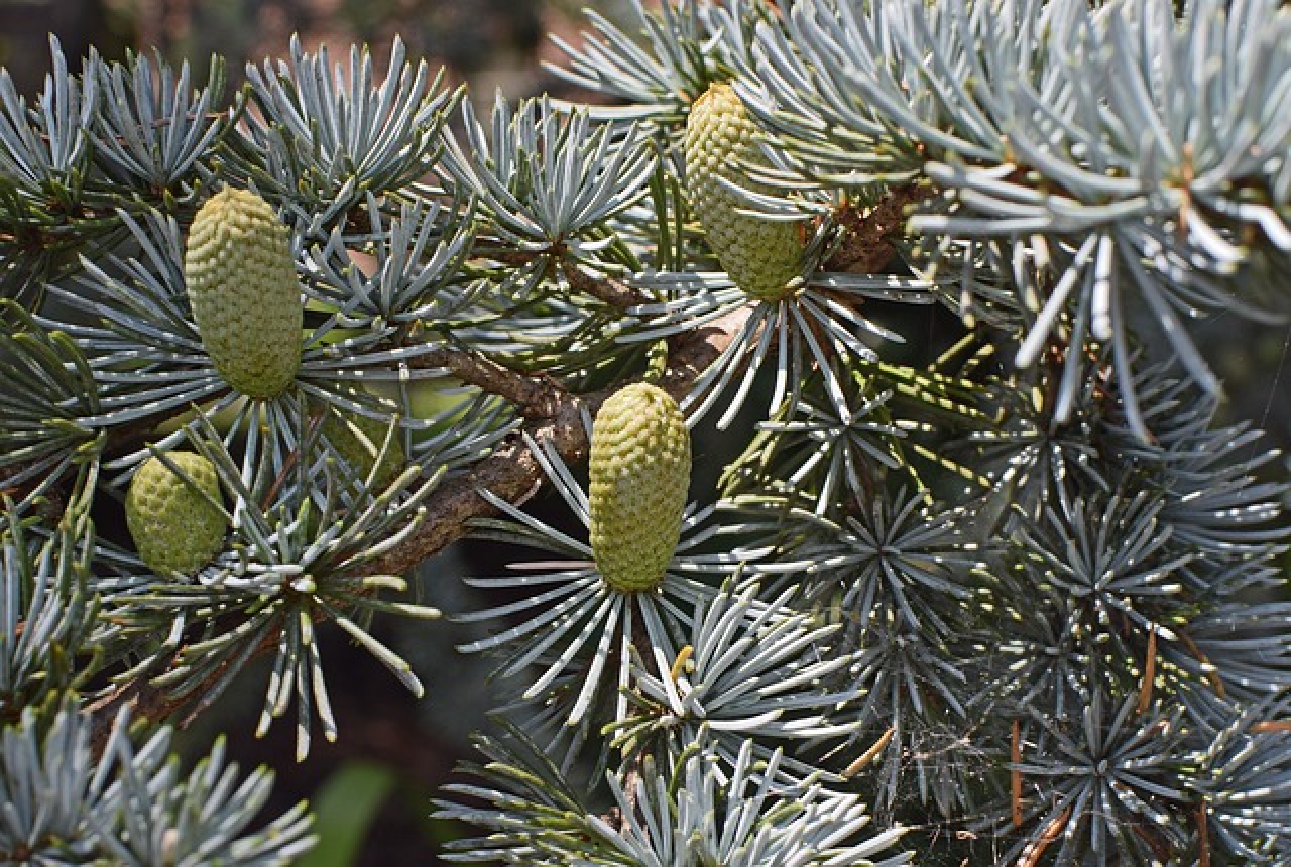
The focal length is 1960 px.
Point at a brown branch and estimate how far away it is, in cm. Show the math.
Pixel: (487, 472)
Opposite edges: (93, 738), (747, 309)
Size in the image = sqrt((747 - 93)**2 + (738 - 309)**2) = 782 px
Actual size ~ 23.0 cm
Depth = focal length * actual size / size in the image = 1960 * 23.0 / 782 = 57.6 cm
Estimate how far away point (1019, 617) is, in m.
0.60
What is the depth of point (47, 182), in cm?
57.6
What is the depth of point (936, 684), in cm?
57.7
